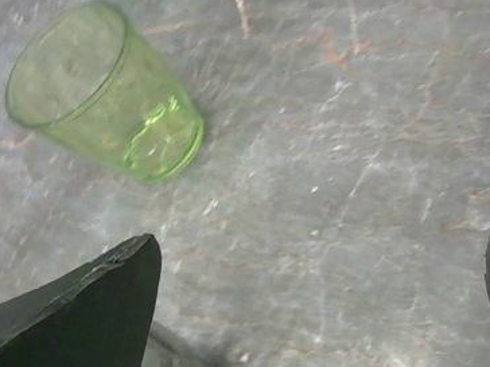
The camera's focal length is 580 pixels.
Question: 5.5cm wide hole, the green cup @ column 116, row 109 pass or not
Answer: no

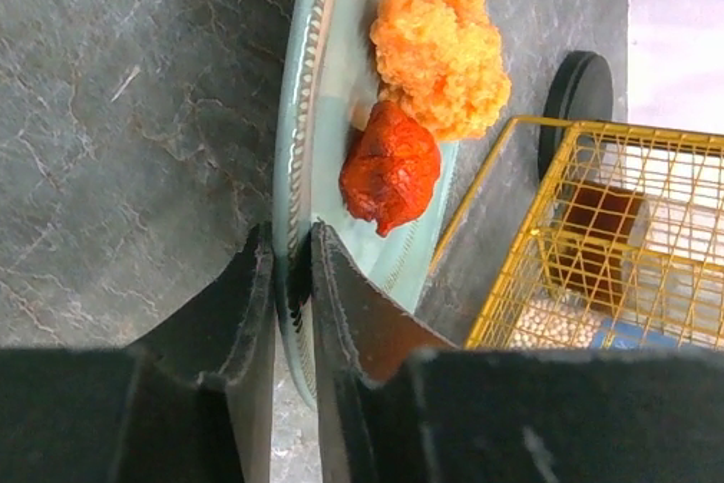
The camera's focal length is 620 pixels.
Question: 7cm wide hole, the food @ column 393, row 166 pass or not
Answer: yes

